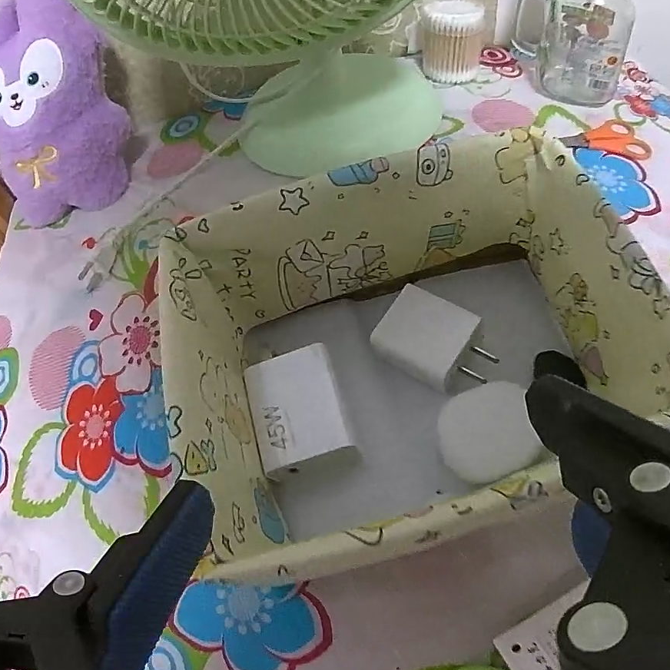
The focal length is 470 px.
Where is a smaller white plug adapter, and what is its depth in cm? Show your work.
Location: (427, 338)
Endpoints: (417, 379), (457, 305)
Span in pixels = sqrt((457 - 417)^2 + (379 - 305)^2) = 84 px
Physical span: about 4.2 cm
Depth = focal length * physical span / span in pixels = 470 * 4.2 / 84 = 23.5 cm
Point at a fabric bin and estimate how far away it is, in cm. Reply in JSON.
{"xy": [200, 357], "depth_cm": 18.2}
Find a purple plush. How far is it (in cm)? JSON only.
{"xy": [47, 104], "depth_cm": 25.3}
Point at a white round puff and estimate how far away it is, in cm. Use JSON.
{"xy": [489, 434], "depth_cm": 21.3}
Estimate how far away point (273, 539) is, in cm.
18.9
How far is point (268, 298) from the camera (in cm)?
24.4
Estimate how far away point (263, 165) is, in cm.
34.3
